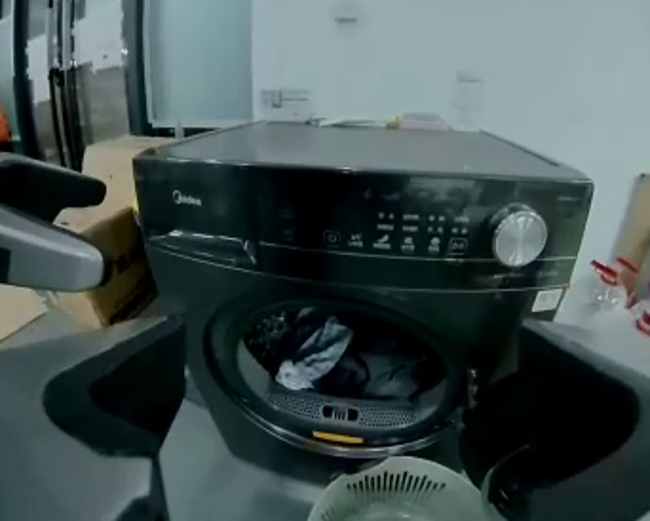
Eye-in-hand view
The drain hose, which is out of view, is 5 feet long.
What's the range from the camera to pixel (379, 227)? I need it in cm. 29.6
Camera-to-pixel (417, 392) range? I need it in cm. 58.5
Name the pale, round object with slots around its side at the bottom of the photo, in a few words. A plastic basket
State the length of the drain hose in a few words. 5 feet
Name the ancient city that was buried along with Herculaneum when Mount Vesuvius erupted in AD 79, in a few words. Pompeii
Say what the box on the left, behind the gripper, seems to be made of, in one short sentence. It seems to be made of cardboard.
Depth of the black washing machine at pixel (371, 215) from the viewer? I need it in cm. 29.1
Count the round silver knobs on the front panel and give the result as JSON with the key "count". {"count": 1}
